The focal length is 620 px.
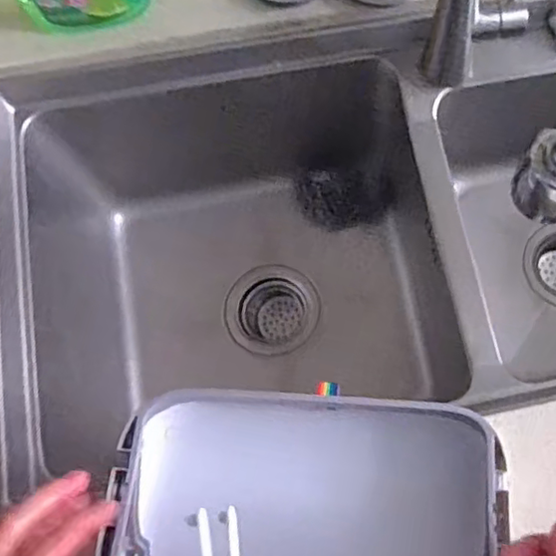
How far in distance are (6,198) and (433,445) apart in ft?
1.355

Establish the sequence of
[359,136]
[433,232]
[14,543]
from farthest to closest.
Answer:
[359,136]
[433,232]
[14,543]

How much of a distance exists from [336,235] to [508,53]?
0.278 m

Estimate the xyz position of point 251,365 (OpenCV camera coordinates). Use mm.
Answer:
(-26, 100, 705)

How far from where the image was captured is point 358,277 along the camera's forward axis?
0.722m

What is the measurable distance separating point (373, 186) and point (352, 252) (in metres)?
0.081

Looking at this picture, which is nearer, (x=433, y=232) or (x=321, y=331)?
(x=433, y=232)

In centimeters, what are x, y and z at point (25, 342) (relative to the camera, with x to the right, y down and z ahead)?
(-19.9, 5.5, 54.4)

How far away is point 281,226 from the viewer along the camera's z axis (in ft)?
2.471

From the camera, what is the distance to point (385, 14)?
1.883 feet

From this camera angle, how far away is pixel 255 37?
1.951 ft

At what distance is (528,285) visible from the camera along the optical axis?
0.661 metres

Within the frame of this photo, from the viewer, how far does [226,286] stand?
0.737 m

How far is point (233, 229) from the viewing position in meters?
0.753

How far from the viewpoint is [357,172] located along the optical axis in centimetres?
71.7

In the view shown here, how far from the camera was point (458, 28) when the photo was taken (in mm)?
523

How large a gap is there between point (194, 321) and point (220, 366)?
0.060m

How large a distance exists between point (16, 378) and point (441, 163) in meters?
0.403

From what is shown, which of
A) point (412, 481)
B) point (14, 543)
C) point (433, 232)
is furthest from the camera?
point (433, 232)

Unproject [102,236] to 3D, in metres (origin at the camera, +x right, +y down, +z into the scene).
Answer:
(-0.193, -0.044, 0.755)

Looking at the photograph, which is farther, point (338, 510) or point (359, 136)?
point (359, 136)

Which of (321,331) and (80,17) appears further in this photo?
(321,331)

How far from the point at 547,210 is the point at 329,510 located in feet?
0.853
